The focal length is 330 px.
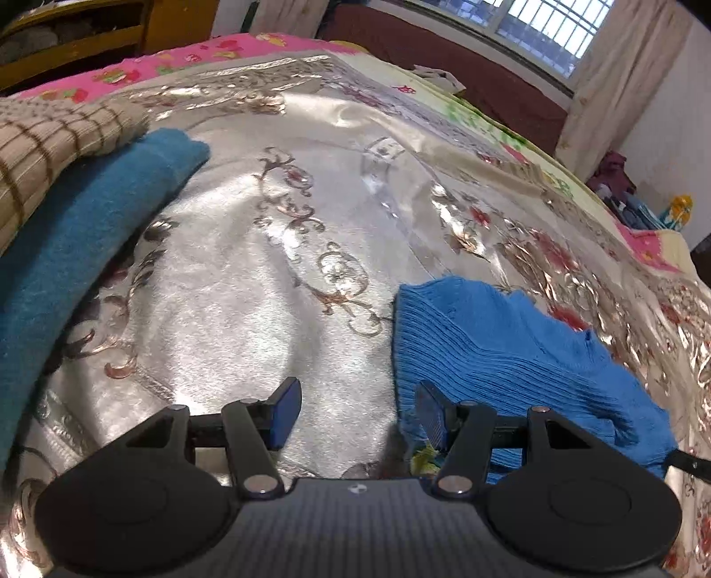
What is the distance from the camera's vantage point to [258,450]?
0.240ft

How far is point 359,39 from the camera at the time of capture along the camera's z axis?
5.115 feet

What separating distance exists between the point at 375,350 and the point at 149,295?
0.143m

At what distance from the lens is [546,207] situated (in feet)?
1.917

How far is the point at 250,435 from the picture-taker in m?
0.080

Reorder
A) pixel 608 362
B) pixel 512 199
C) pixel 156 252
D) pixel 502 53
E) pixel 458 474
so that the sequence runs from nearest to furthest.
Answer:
pixel 458 474 → pixel 156 252 → pixel 608 362 → pixel 512 199 → pixel 502 53

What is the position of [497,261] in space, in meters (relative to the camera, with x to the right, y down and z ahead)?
(0.153, -0.051, 0.338)

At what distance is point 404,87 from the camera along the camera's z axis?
31.57 inches

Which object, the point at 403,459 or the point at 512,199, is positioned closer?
the point at 403,459

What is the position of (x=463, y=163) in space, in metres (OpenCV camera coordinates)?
(0.173, -0.235, 0.482)

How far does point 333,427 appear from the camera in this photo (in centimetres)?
16.4

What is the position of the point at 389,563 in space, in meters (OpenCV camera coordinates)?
(0.005, 0.040, 0.040)

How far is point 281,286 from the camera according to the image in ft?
0.653

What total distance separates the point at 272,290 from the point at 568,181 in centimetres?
111.2

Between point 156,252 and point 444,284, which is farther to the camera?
point 444,284

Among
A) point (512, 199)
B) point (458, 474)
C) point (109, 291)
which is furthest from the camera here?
point (512, 199)

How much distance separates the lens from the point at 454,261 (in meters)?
0.304

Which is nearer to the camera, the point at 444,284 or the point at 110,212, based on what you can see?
the point at 110,212

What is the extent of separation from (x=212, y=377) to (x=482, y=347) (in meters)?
0.177

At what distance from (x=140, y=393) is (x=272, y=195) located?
16.9 cm

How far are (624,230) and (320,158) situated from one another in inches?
47.33

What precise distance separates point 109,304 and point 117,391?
2.32 inches

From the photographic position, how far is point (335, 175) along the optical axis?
291 mm
